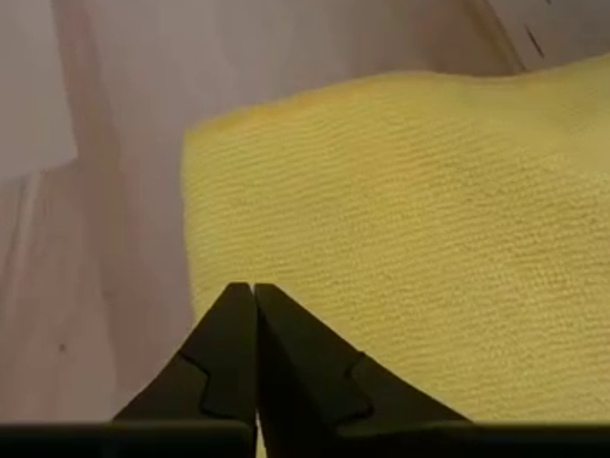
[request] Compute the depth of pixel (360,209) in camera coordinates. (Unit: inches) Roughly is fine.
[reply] 6 inches
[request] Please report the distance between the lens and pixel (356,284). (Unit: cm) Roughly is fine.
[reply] 15 centimeters
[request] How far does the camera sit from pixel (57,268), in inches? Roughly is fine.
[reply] 6 inches
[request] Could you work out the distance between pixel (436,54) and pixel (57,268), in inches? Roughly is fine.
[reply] 5 inches
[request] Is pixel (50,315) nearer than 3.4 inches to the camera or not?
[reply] no
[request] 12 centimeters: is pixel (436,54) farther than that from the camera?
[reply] yes
